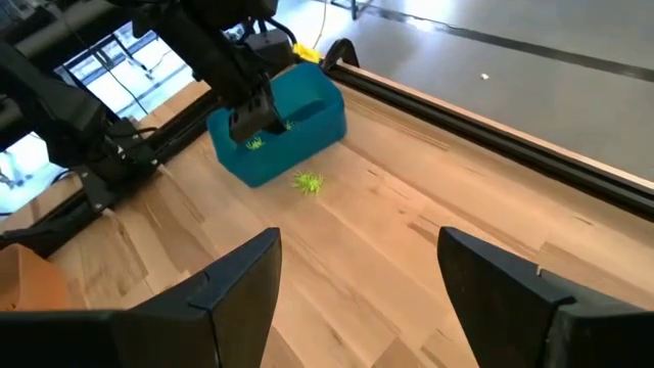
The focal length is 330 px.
- the spot at pixel column 237, row 213 distance from lens (centimeters): 45.9
- camera proximity the spot at pixel column 446, row 15 vs the spot at pixel column 96, row 258: spot at pixel column 96, row 258
- nearest pick (the spot at pixel column 626, row 197, the spot at pixel column 138, row 80): spot at pixel column 626, row 197
- the spot at pixel column 572, row 278 vs the spot at pixel column 79, row 190 nearer: spot at pixel column 572, row 278
- measured distance the spot at pixel column 237, row 213 to the spot at pixel column 626, row 197 (centimeters): 43.8
